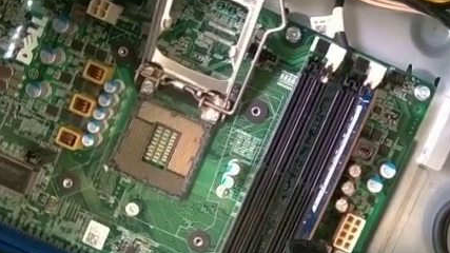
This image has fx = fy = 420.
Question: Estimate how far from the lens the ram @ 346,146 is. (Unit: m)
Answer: That's 0.187 m.

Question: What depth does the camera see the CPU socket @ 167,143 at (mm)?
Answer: It's 216 mm away.

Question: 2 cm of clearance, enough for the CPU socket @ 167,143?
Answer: no

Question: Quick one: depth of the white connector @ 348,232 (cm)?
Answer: Somewhere near 20.8 cm.

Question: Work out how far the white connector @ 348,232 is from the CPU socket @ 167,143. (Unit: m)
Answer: I'd say 0.103 m.

